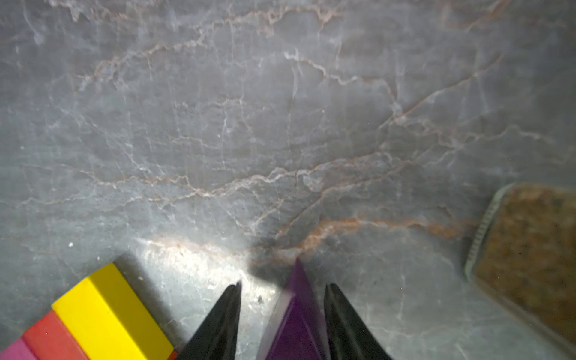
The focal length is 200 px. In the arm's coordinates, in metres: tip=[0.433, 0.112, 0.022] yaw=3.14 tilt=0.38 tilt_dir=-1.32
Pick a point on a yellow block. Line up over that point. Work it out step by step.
Yellow block: pixel (100, 310)
Where the gripper would land: (285, 279)
Offset right in the picture ≈ -0.095 m
Offset up in the picture ≈ -0.014 m
Picture right, in the arm's axes = (cos(yaw), sin(yaw)) = (cos(3.14), sin(3.14)) = (-1.000, 0.002)
Picture up, in the arm's axes = (-sin(yaw), cos(yaw)) = (-0.002, -1.000)
Move = offset right · picture right + offset up · picture up = -0.095 · (-1.000, 0.002) + (-0.014) · (-0.002, -1.000) = (0.095, 0.014) m
Goal = tip + move = (0.433, 0.112) + (0.095, 0.014) = (0.528, 0.126) m
Length of the move = √(0.095² + 0.014²) = 0.096 m
Lined up already (within 0.02 m)? 0.096 ≥ 0.02, so no
